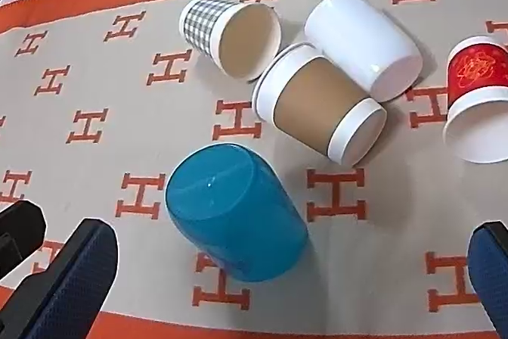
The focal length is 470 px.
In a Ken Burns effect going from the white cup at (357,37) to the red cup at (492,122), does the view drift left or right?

right

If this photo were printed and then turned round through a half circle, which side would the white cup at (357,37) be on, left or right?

left

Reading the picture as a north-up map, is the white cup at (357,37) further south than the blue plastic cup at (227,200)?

no

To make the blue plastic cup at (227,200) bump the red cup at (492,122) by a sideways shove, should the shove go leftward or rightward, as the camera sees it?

rightward

